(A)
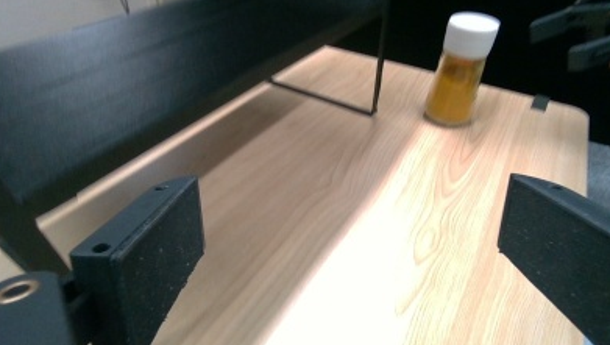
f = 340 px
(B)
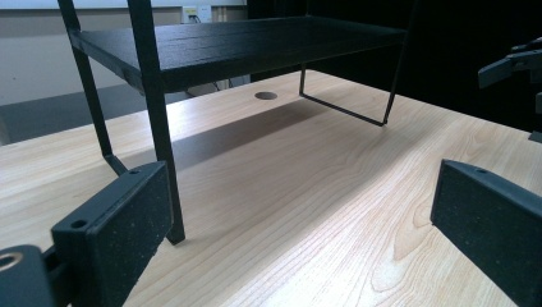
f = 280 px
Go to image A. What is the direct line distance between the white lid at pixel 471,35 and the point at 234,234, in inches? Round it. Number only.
17
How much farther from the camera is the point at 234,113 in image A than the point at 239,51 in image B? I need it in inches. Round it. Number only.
12
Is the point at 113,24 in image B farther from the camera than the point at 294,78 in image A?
yes
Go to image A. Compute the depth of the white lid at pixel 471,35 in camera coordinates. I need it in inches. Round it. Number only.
19
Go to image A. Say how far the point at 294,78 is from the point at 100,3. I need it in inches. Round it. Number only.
43
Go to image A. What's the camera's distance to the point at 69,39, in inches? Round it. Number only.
14
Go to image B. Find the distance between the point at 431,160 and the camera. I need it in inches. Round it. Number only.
19
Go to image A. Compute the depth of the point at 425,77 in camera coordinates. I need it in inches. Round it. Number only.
29
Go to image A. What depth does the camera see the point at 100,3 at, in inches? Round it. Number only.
53
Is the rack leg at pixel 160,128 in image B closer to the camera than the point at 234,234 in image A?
yes
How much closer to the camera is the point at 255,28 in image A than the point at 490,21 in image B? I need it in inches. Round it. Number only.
21
